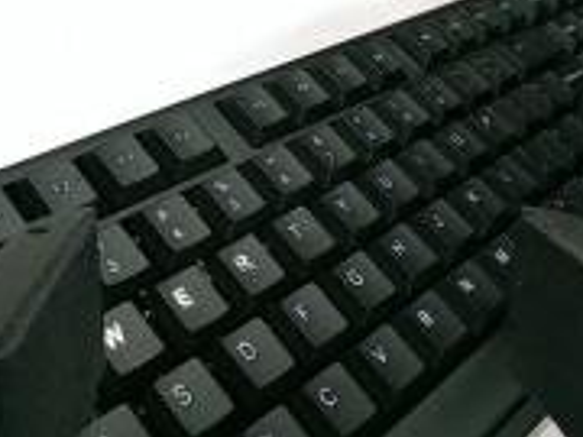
Give an estimate of the distance between point (89, 202) and point (205, 134). Answer in cm. Roughly is fine.
Answer:
4
What distance separates point (578, 425) from point (102, 169)? Answer in cm. Roughly is fine.
Answer:
13
camera to point (153, 79) longer than camera to point (205, 134)? (Y/N)
Answer:
Y
Does the camera see point (578, 425) at a greater distance than point (89, 202)? (Y/N)
Answer:
N
Please report the distance between the lens and point (46, 76). Answer in cm. Roughly is fine.
Answer:
22
Looking at this photo, what's the depth of point (497, 390)? Answer in cm. Roughly is fine.
Answer:
18
